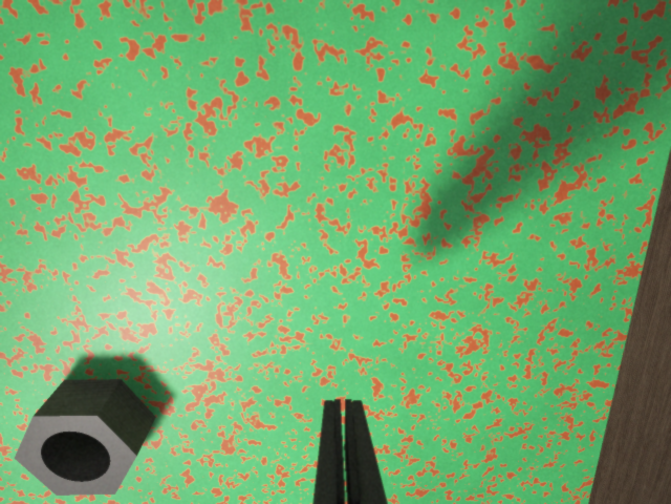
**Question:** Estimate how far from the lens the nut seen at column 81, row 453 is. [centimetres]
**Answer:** 17.2 cm

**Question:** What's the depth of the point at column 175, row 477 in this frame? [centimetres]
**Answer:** 19.0 cm

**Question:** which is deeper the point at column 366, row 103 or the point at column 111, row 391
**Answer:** the point at column 111, row 391

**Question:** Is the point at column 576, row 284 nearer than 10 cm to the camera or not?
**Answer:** no

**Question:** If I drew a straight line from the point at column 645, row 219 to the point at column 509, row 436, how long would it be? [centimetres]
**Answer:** 10.6 cm

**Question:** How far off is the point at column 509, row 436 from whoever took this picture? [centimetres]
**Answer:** 18.9 cm

